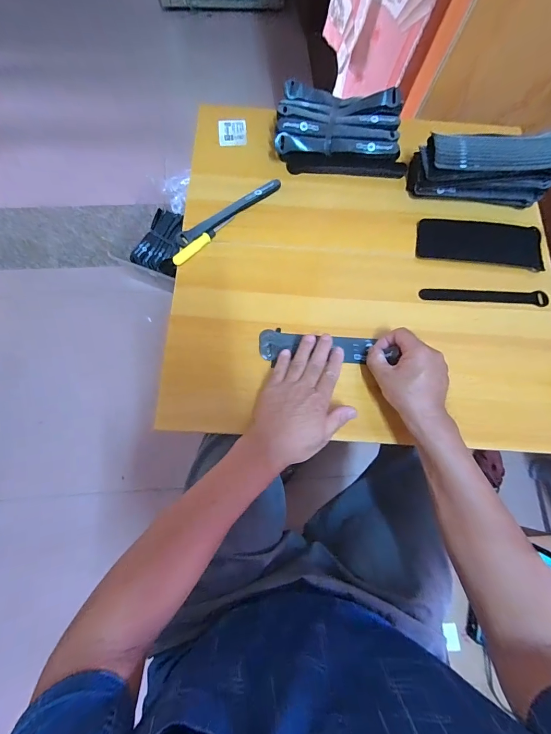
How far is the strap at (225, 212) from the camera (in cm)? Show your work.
Edges: (180, 243), (280, 184)
Actual span ≈ 18.9 cm
Apparent span = √((280 - 180)² + (243 - 184)²) = 116 px
Focal length ≈ 320 px
Depth = focal length · actual span / apparent span = 320 · 18.9 / 116 = 52.1 cm
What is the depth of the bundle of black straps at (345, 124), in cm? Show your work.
Edges: (276, 116), (400, 123)
Actual span ≈ 21.0 cm
Apparent span = √((400 - 276)² + (123 - 116)²) = 124 px
Depth = focal length · actual span / apparent span = 320 · 21.0 / 124 = 54.2 cm
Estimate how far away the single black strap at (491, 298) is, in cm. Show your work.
Edges: (418, 296), (548, 299)
Actual span ≈ 20.5 cm
Apparent span = √((548 - 418)² + (299 - 296)²) = 130 px
Depth = focal length · actual span / apparent span = 320 · 20.5 / 130 = 50.5 cm
